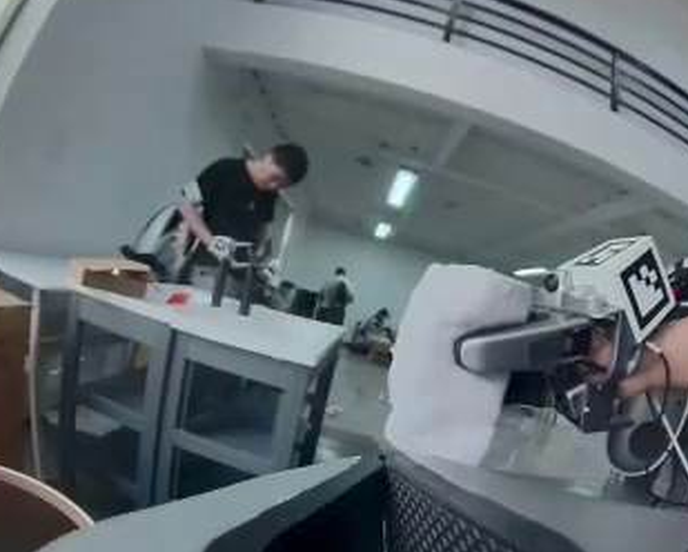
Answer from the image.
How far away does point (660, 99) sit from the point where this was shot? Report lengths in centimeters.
Its depth is about 219.1 cm.
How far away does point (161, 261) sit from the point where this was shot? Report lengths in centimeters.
Its depth is about 155.6 cm.
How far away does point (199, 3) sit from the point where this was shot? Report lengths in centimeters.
Its depth is about 185.6 cm.
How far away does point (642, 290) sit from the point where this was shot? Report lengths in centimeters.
Its depth is about 20.6 cm.
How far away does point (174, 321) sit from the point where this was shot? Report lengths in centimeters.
Its depth is about 85.6 cm.
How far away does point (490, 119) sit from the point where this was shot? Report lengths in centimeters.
Its depth is about 212.0 cm.
